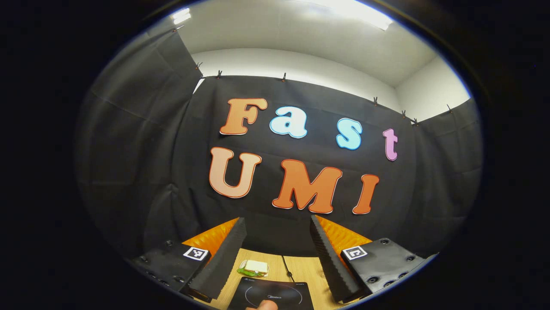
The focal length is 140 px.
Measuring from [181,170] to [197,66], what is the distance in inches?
40.65

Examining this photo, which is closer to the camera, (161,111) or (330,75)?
(161,111)

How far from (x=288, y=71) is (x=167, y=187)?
2.56 metres

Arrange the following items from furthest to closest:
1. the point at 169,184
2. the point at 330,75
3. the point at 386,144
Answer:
the point at 330,75 → the point at 386,144 → the point at 169,184

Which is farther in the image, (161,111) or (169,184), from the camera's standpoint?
(169,184)

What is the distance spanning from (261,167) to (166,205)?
2.231 feet

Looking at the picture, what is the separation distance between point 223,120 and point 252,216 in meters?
0.73

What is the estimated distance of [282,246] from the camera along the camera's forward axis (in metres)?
0.68

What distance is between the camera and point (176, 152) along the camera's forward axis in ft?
2.49

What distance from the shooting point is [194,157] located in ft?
2.68

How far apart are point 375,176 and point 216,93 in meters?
1.38

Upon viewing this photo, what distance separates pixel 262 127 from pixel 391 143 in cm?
99.9

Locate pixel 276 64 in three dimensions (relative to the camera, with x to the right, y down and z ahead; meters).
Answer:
(0.028, -1.967, 2.081)

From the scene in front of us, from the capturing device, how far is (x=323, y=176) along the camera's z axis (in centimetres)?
74.1

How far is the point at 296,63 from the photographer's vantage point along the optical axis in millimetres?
2083

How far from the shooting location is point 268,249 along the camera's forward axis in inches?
26.60

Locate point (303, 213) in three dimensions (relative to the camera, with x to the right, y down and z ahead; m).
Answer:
(0.162, 0.371, 0.707)

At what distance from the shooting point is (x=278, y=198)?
2.377ft

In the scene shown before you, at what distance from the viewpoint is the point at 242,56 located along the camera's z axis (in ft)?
7.00

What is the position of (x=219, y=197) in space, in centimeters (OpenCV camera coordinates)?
(-33.9, 28.9, 75.4)

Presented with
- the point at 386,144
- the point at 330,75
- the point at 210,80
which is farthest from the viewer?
the point at 330,75

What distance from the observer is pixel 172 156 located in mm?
738

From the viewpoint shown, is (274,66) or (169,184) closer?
(169,184)
